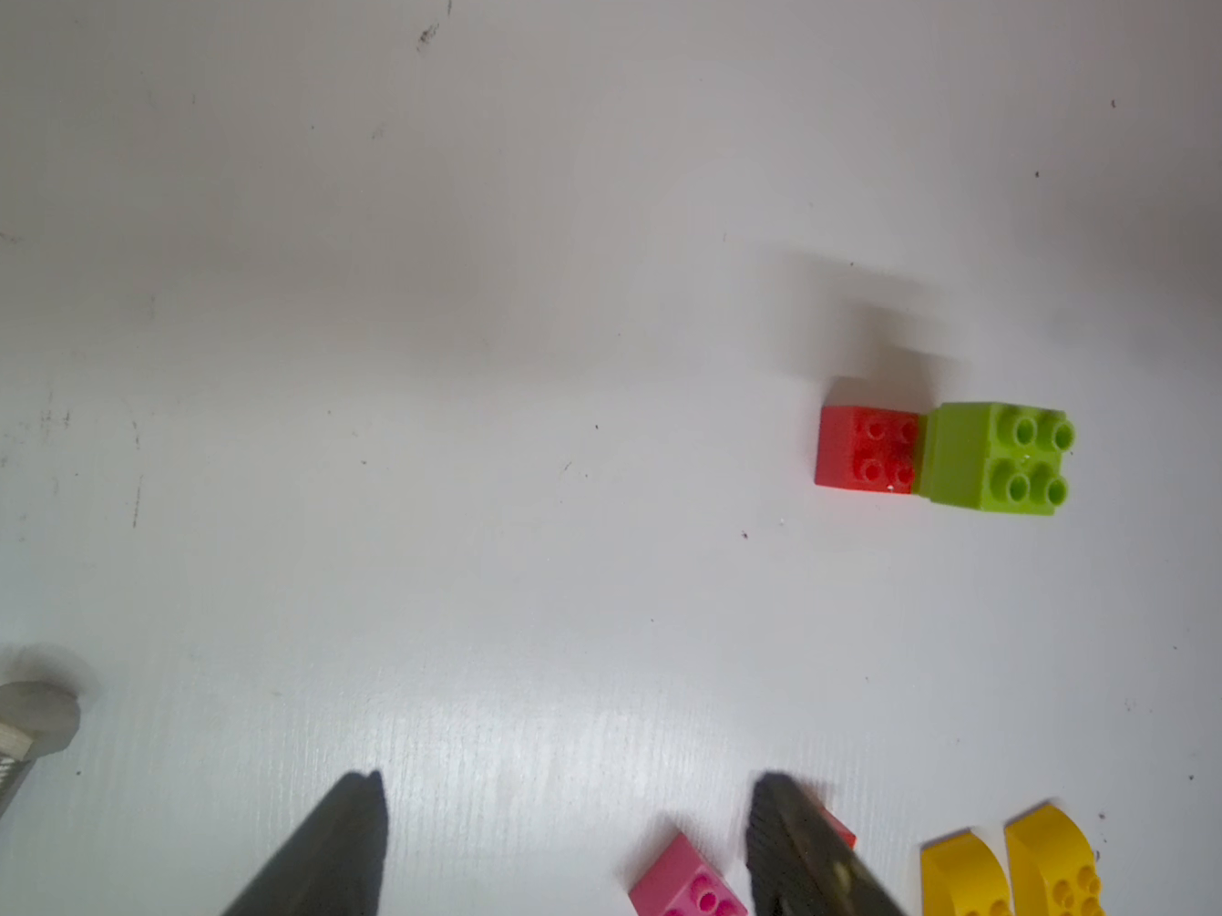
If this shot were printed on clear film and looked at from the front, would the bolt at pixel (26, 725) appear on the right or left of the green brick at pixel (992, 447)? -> left
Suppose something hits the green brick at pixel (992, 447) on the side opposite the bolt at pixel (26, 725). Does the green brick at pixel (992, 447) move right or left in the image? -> left
